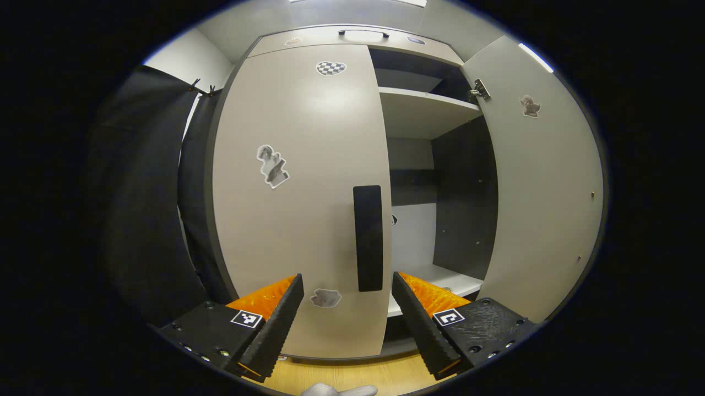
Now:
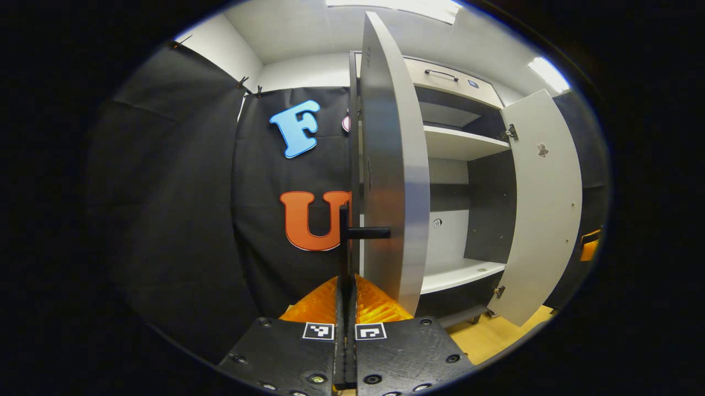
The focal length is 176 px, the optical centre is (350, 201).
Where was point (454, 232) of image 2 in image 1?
[419, 233]
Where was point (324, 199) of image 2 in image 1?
hidden
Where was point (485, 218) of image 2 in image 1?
[457, 214]
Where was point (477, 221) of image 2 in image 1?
[446, 219]
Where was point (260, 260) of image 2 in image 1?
[211, 262]
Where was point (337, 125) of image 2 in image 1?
hidden
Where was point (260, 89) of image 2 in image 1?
[213, 88]
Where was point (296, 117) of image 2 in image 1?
hidden
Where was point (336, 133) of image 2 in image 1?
hidden
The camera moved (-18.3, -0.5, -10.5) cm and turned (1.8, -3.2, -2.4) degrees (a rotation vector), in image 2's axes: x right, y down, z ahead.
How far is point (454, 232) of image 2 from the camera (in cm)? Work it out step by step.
Same point in image 1: (419, 233)
Lens distortion: too large to triangulate
Estimated depth ≈ 59.5 cm
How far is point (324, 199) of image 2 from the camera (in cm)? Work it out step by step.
Same point in image 1: hidden, so can't triangulate
Estimated depth ≈ 70.1 cm
